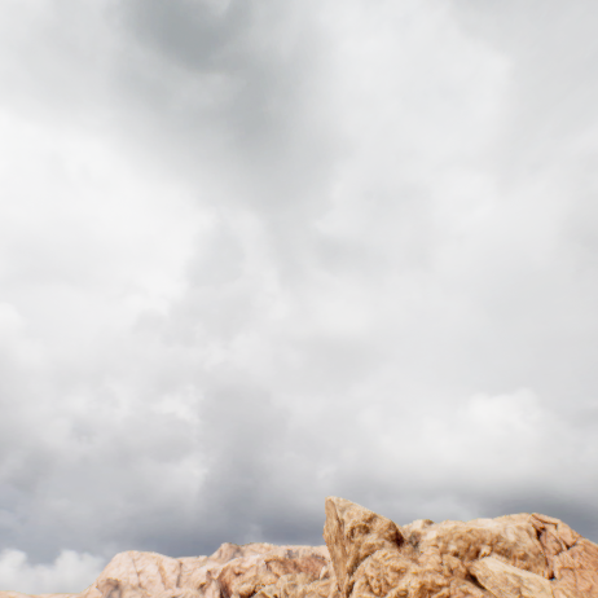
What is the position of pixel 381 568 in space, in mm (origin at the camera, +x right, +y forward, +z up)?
(11843, 62671, -40400)

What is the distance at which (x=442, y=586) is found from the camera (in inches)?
2303

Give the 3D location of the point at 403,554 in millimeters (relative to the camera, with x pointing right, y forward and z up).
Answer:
(16438, 68446, -41761)

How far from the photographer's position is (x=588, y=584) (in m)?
62.8

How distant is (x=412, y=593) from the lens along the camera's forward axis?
57.0 meters

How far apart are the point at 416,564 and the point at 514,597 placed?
13.6m

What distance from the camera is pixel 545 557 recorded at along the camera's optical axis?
7098 cm

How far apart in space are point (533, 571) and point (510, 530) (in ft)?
21.1

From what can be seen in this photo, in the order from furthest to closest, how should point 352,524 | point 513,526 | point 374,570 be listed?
point 513,526 > point 352,524 > point 374,570

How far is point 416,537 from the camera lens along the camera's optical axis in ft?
242

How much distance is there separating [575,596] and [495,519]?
57.6 feet

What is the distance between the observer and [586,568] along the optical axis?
6455 cm

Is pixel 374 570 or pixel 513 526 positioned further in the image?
pixel 513 526

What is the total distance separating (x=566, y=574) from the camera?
64977 millimetres

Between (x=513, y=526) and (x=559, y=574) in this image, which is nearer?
(x=559, y=574)

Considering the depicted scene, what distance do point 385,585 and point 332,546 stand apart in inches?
712

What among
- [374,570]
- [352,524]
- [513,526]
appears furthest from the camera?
[513,526]

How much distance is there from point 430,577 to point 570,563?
952 inches

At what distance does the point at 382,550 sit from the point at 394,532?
21.7ft

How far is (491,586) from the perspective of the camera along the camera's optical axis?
61.9 m

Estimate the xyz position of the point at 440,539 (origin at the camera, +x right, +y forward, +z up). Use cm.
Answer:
(2315, 7082, -4049)

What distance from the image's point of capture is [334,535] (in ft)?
250
